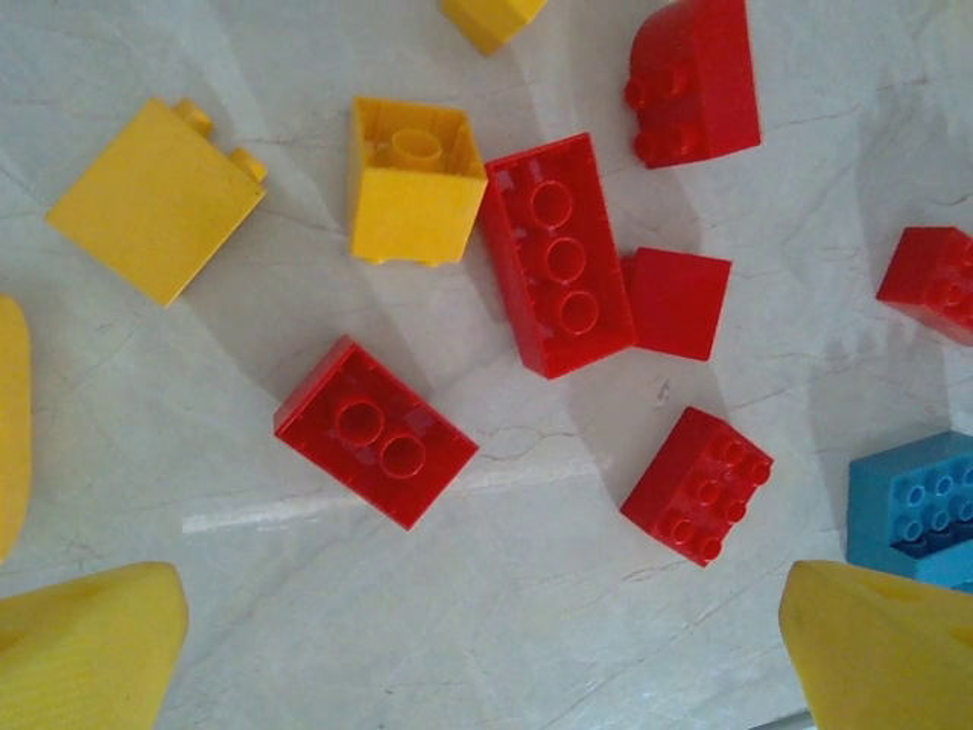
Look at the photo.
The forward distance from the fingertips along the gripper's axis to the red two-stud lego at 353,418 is 7.2cm.
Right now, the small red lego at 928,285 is 22.6cm from the gripper tips.
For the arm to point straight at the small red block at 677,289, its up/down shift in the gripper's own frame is 1.3cm up.
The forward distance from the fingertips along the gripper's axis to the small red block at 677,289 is 10.9cm.
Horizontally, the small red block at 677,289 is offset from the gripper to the right.
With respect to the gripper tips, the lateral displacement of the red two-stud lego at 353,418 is 3.4cm left.
